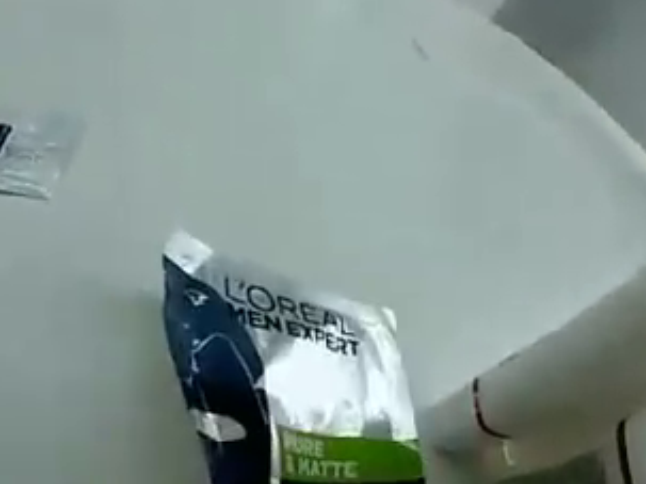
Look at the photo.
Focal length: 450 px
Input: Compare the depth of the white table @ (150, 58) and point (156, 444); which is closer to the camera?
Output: Looks like point (156, 444).
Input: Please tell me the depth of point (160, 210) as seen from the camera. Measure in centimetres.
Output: I'd say 18.8 cm.
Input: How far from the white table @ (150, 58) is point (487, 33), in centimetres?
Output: 80.7 cm
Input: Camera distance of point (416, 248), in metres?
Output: 0.254 m.
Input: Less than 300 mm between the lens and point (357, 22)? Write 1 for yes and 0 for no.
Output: 0
